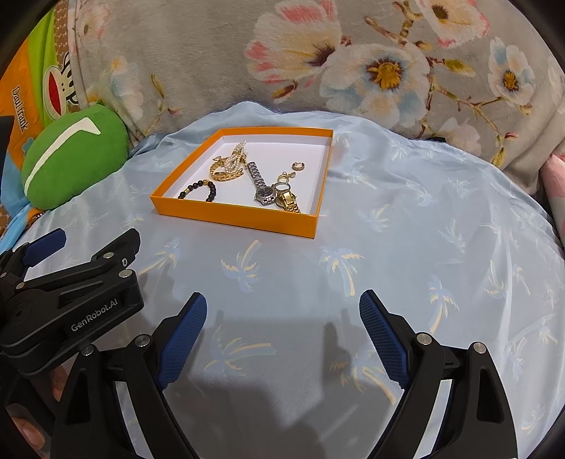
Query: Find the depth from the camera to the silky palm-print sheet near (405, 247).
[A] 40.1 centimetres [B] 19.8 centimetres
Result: B
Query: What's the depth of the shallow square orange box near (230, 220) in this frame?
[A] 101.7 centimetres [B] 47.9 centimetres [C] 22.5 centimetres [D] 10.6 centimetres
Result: C
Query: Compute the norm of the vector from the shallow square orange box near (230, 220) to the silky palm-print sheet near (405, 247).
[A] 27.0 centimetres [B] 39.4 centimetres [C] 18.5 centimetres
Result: C
